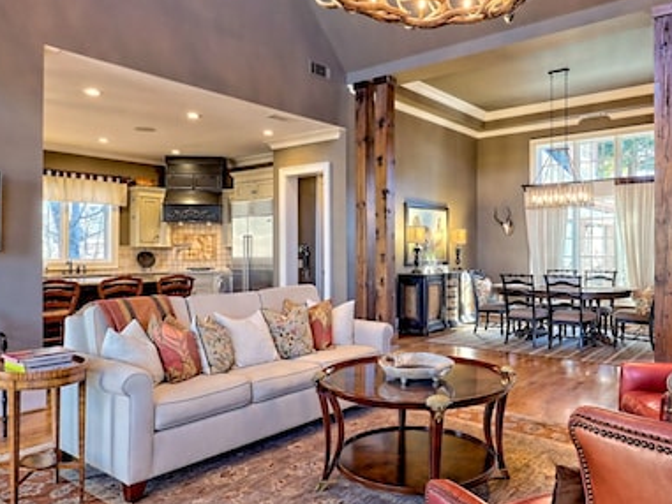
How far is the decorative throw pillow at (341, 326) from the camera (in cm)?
427.3
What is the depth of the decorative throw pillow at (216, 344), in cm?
335.9
